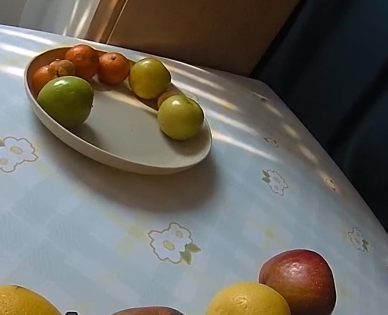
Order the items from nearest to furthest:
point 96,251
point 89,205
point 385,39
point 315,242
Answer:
point 96,251 → point 89,205 → point 315,242 → point 385,39

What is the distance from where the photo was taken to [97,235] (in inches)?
10.63

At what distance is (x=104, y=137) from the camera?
0.353 meters

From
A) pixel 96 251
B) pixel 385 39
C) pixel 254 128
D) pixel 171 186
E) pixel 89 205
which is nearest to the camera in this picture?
pixel 96 251

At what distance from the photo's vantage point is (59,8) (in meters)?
0.784

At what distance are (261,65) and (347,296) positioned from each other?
515 millimetres

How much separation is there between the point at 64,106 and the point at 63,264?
13.9cm

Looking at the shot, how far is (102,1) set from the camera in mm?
588

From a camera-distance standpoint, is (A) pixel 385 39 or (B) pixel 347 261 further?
(A) pixel 385 39

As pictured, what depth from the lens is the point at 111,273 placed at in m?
0.252

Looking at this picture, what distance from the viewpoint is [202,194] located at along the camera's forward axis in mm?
374

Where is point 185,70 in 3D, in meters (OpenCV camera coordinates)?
(-0.010, -0.136, 0.602)

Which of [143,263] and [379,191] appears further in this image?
[379,191]

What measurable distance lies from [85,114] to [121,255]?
131 mm

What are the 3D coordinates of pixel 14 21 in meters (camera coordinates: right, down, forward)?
(-0.515, -0.437, 1.048)

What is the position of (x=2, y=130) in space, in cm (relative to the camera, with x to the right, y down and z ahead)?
(-15.8, -2.8, 30.0)

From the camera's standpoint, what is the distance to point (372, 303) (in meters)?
0.402

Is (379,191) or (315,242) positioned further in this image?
(379,191)

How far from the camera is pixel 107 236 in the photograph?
27.5 cm

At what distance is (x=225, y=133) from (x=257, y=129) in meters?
0.086

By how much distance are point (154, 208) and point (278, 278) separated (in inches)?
4.63

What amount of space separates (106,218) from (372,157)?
0.560 m

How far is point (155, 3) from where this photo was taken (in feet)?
1.884
